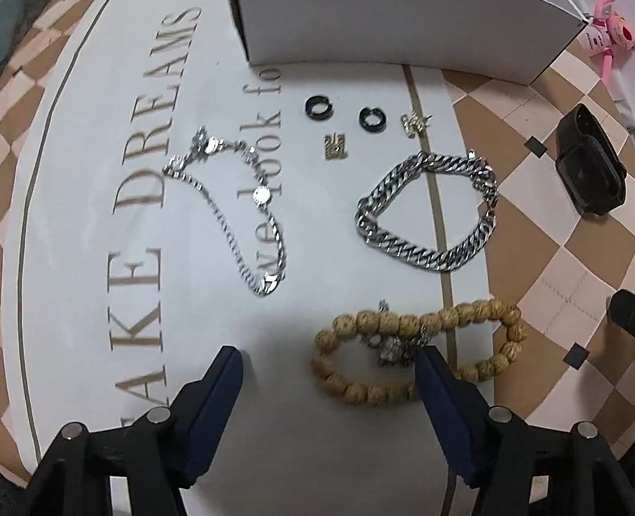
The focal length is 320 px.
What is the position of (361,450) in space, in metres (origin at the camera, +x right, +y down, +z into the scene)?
(0.018, 0.081, 0.118)

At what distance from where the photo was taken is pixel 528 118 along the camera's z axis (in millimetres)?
153

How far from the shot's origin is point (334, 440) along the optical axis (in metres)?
0.119

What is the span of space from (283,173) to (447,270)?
0.084 metres

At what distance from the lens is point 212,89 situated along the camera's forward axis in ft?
0.478

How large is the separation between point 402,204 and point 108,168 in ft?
0.482

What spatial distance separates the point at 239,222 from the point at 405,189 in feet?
0.245

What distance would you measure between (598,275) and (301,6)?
209 mm

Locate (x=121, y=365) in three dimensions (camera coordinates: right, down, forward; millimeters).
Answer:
(-89, 48, 120)

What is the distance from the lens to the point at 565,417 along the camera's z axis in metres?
0.119

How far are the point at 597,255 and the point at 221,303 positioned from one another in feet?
0.668

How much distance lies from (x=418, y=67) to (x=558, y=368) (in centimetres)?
18.1

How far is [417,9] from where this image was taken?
0.111 metres

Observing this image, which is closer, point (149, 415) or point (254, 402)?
point (149, 415)

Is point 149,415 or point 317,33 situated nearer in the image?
point 149,415

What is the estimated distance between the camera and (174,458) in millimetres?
62

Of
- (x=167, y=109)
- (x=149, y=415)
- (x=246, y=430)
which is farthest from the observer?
(x=167, y=109)

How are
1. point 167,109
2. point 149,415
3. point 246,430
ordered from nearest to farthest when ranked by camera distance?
point 149,415, point 246,430, point 167,109

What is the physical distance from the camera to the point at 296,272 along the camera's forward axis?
0.429 ft

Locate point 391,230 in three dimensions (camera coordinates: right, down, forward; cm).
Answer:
(3.2, -1.2, 13.6)

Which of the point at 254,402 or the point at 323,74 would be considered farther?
the point at 323,74

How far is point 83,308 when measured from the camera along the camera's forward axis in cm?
12.3

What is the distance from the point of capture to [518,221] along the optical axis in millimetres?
139
